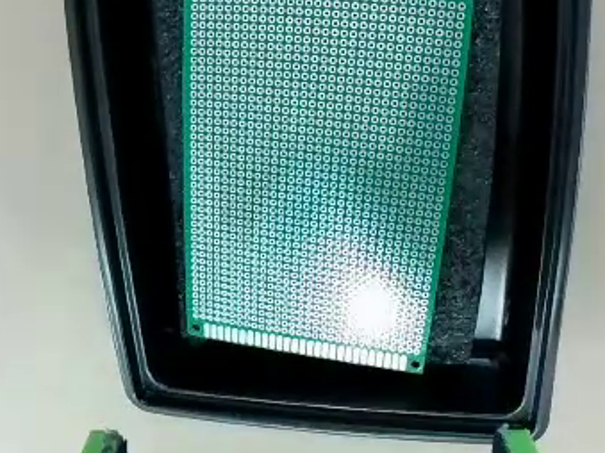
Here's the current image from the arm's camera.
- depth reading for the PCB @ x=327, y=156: 18 cm
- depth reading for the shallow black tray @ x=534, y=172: 17 cm
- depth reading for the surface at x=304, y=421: 20 cm
